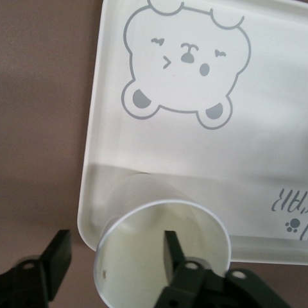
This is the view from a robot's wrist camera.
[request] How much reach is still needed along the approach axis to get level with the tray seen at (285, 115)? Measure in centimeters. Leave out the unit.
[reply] 6.0
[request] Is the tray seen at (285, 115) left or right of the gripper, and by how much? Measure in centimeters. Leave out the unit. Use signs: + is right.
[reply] 14.4
